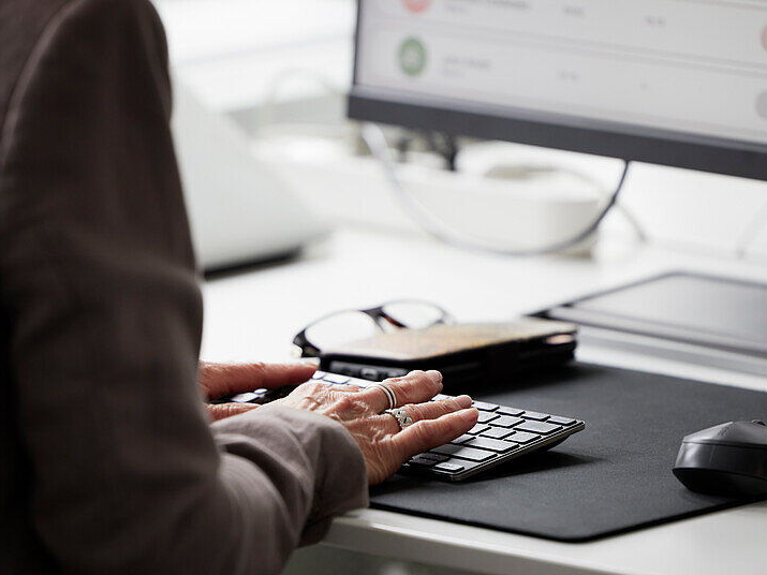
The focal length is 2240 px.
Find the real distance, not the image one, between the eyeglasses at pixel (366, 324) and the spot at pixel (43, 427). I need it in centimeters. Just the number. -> 54.9
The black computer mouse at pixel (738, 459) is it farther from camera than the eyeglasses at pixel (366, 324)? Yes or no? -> no
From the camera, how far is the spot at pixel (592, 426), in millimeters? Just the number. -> 1715
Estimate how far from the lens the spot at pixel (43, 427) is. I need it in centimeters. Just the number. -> 135.5
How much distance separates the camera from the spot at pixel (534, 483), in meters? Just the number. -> 1.598
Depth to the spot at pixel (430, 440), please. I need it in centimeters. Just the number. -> 160.9
